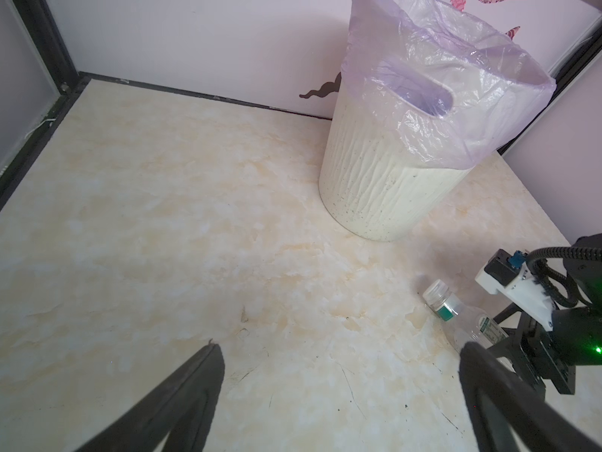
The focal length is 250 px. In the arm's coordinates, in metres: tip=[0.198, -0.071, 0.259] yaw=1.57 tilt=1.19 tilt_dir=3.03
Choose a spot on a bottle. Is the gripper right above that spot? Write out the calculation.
Bottle: pixel (468, 325)
Where the gripper would land: (275, 418)
Error right in the image ≈ 0.264 m
Error up in the image ≈ 0.103 m
Image right, in the arm's axes = (cos(yaw), sin(yaw)) = (cos(1.57), sin(1.57)) = (0.001, 1.000)
Image up, in the arm's axes = (-sin(yaw), cos(yaw)) = (-1.000, 0.001)
Move = error right × image right + error up × image up = 0.264 × (0.001, 1.000) + 0.103 × (-1.000, 0.001) = (-0.103, 0.264) m
Target = tip + move = (0.198, -0.071) + (-0.103, 0.264) = (0.095, 0.193) m
Distance to move = √((-0.103)² + 0.264²) = 0.283 m
Lined up (within 0.02 m)? 0.283 ≥ 0.02, so no
